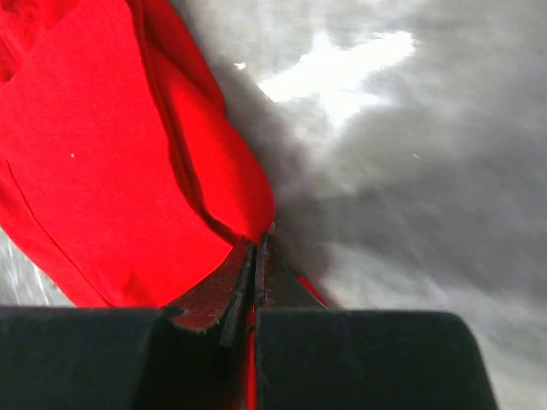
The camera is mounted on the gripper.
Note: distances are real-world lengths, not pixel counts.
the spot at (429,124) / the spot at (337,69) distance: 3.2 cm.
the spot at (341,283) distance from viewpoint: 15.4 cm.
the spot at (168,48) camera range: 14.0 cm.
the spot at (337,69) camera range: 11.5 cm.
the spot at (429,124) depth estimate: 10.7 cm.
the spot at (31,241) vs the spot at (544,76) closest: The spot at (544,76).
